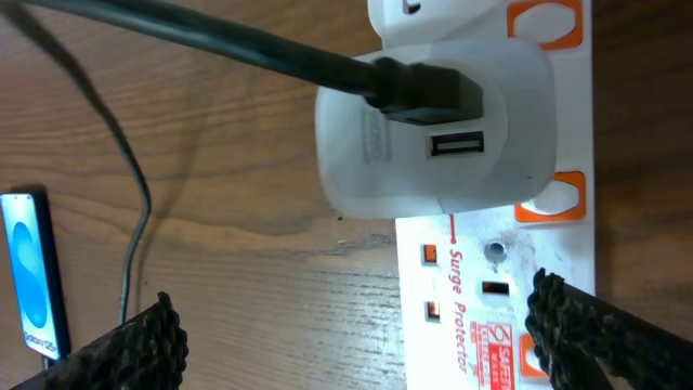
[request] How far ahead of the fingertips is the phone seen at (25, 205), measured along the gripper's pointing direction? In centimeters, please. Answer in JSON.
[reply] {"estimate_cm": 20.5}
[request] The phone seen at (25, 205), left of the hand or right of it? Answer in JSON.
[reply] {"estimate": "left"}
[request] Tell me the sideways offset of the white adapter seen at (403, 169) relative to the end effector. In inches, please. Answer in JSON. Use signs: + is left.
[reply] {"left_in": -0.6}
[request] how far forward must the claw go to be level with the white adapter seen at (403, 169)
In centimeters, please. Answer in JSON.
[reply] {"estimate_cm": 1.8}
